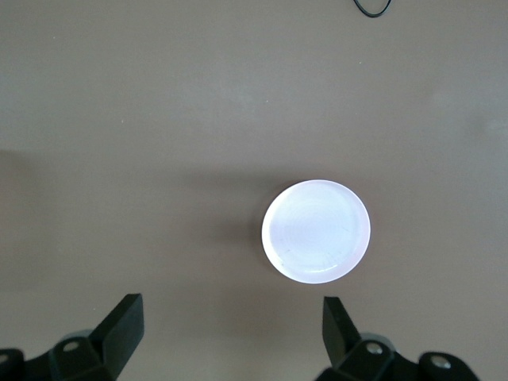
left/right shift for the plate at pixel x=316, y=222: Right: 0.119 metres.
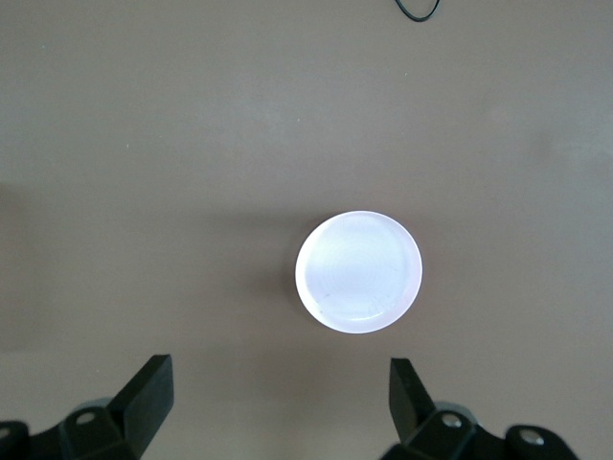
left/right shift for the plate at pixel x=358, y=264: Right: 0.089 metres.
